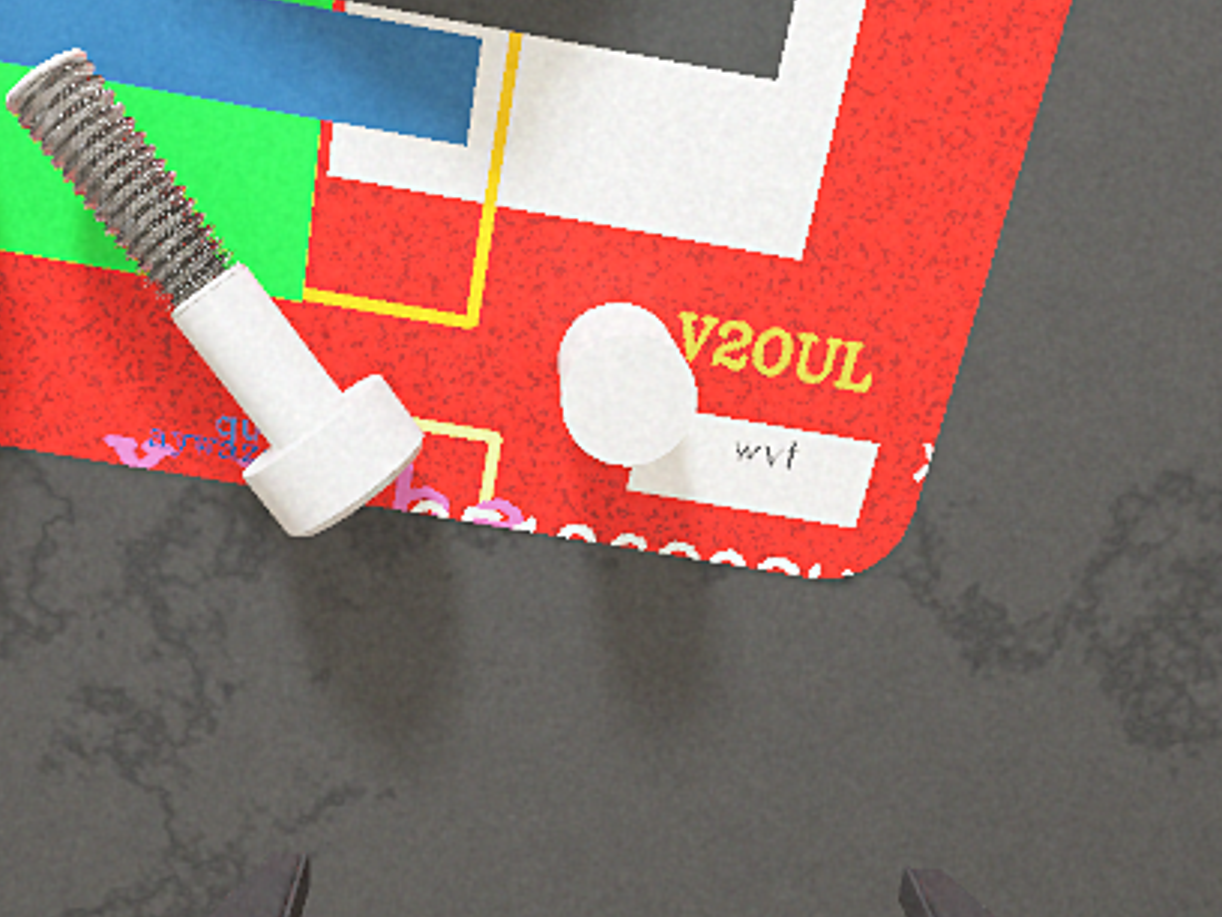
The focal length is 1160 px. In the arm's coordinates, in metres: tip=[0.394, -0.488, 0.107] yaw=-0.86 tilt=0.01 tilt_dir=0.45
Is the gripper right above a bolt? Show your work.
Bolt: at (220, 307)
Where the gripper would land: (575, 551)
Error right in the image ≈ -0.061 m
Error up in the image ≈ 0.051 m
Image right, in the arm's axes = (cos(yaw), sin(yaw)) = (cos(-0.86), sin(-0.86)) = (0.652, -0.758)
Image up, in the arm's axes = (-sin(yaw), cos(yaw)) = (0.758, 0.652)
Move = error right × image right + error up × image up = -0.061 × (0.652, -0.758) + 0.051 × (0.758, 0.652) = (-0.001, 0.079) m
New position = tip + move = (0.394, -0.488) + (-0.001, 0.079) = (0.393, -0.409) m
Length of the move = √((-0.001)² + 0.079²) = 0.079 m
Lined up (within 0.02 m)? 0.079 ≥ 0.02, so no
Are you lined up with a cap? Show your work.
Cap: at (624, 385)
Where the gripper would land: (575, 551)
Error right in the image ≈ 0.006 m
Error up in the image ≈ 0.041 m
Image right, in the arm's axes = (cos(yaw), sin(yaw)) = (cos(-0.86), sin(-0.86)) = (0.652, -0.758)
Image up, in the arm's axes = (-sin(yaw), cos(yaw)) = (0.758, 0.652)
Move = error right × image right + error up × image up = 0.006 × (0.652, -0.758) + 0.041 × (0.758, 0.652) = (0.035, 0.022) m
New position = tip + move = (0.394, -0.488) + (0.035, 0.022) = (0.429, -0.466) m
Length of the move = √(0.035² + 0.022²) = 0.041 m
Lined up (within 0.02 m)? 0.041 ≥ 0.02, so no
